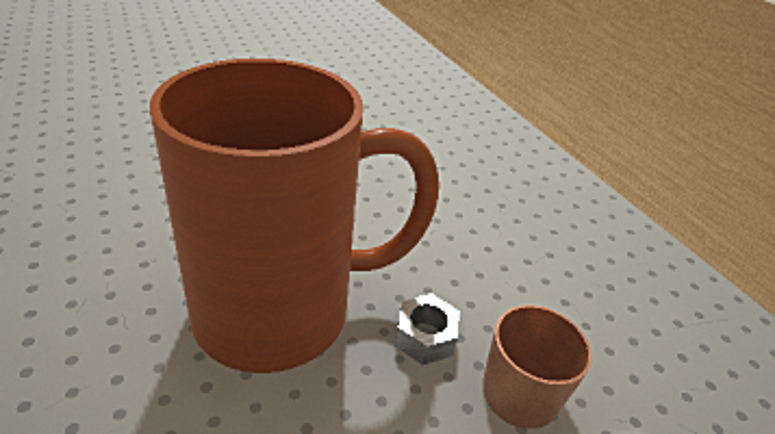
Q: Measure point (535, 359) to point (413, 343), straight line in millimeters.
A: 54 mm.
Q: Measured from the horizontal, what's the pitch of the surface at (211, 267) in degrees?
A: 90 degrees.
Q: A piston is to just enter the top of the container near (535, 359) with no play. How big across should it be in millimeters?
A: 34 mm.
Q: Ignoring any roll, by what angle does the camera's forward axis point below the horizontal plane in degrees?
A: 39 degrees.
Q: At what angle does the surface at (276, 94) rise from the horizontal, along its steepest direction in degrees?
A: 90 degrees.
